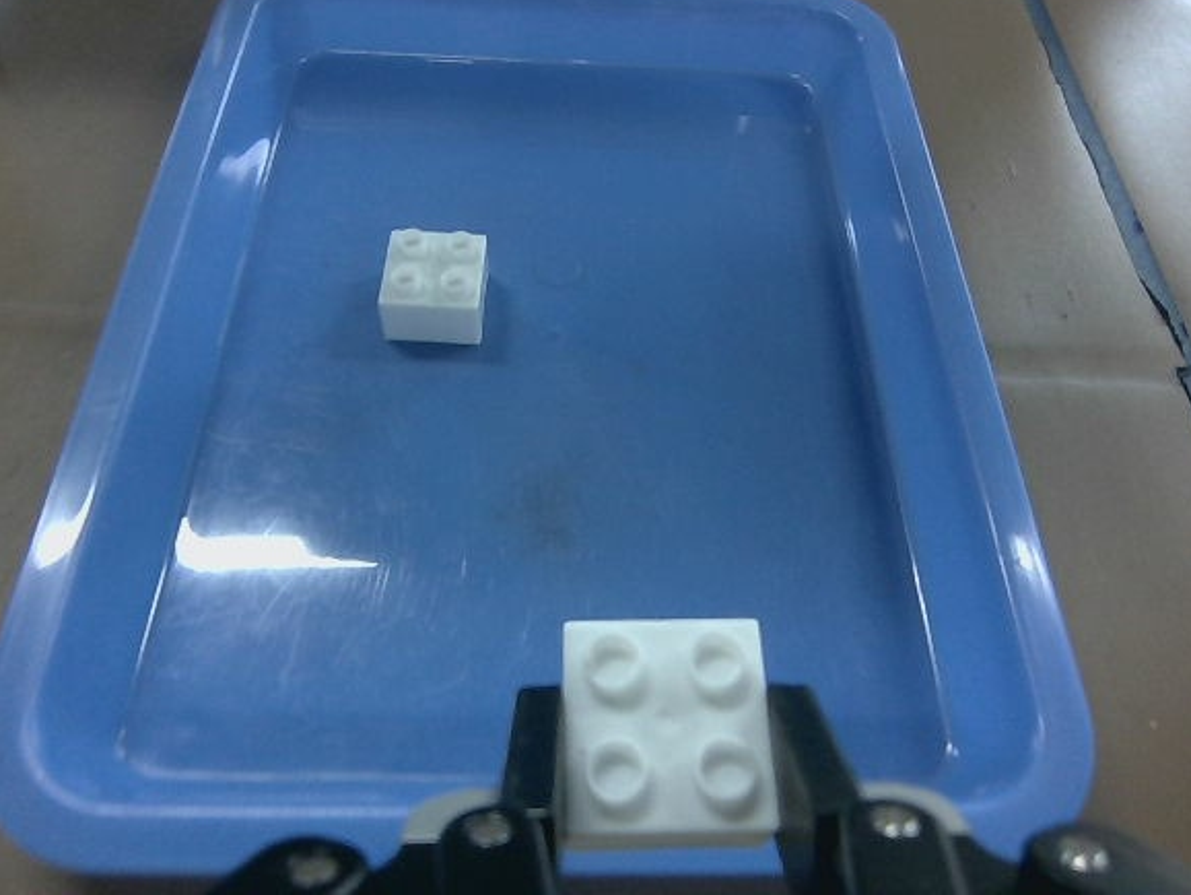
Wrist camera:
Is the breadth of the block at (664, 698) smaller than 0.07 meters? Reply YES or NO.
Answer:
YES
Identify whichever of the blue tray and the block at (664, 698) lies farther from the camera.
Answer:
the blue tray
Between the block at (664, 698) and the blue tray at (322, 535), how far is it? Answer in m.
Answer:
roughly 0.159 meters
